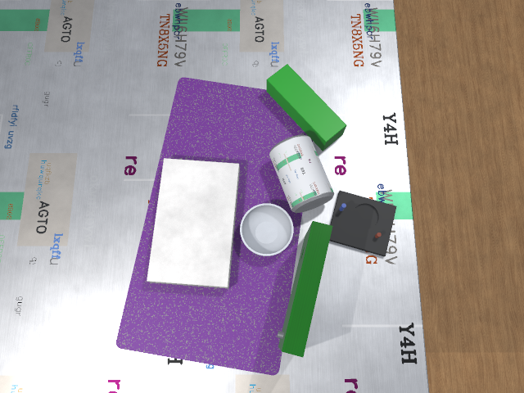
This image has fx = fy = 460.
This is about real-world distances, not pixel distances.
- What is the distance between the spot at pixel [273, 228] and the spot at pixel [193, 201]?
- about 5 inches
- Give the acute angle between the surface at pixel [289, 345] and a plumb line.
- about 90°
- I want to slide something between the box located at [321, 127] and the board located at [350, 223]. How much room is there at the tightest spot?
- about 3 inches
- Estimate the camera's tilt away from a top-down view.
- about 15°
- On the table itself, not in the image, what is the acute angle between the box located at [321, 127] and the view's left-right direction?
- about 50°
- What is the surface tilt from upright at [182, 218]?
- about 90°
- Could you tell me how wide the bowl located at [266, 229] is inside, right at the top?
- about 3 inches
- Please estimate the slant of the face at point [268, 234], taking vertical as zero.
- about 90°
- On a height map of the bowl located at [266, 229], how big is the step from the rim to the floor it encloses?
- about 1 inch
